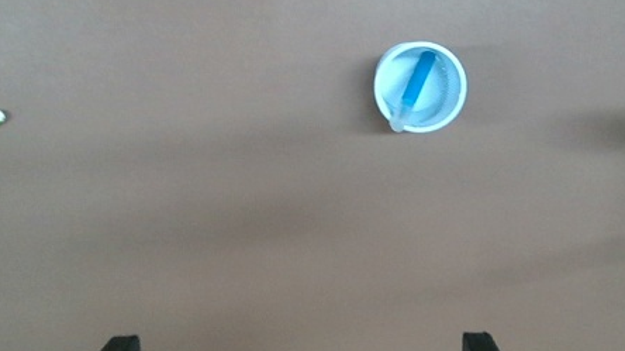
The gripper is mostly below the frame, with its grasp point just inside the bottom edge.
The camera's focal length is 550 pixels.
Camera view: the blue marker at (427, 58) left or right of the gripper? Right, judging by the image.
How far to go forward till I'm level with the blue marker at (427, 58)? Something like 423 mm.
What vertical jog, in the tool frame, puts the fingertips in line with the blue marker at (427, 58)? Go 102 mm up.
